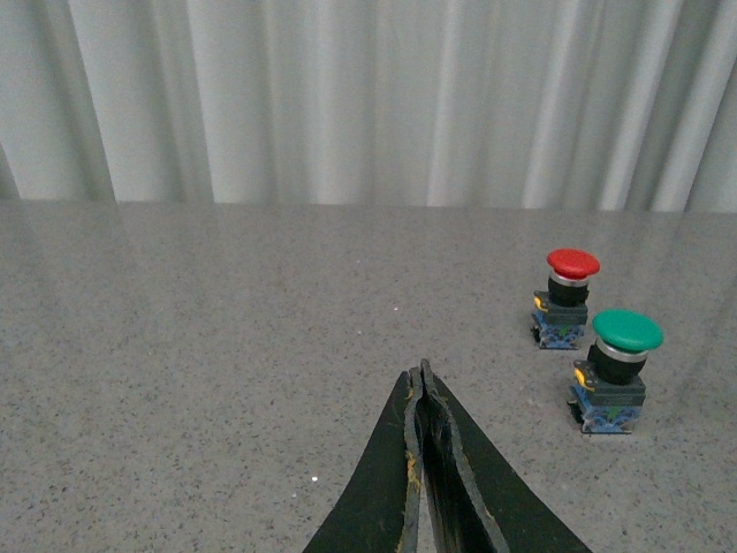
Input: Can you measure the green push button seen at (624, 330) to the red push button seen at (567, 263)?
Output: Looks like 3.6 inches.
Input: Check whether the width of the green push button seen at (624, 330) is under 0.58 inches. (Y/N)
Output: N
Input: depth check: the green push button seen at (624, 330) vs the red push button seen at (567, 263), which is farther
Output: The red push button.
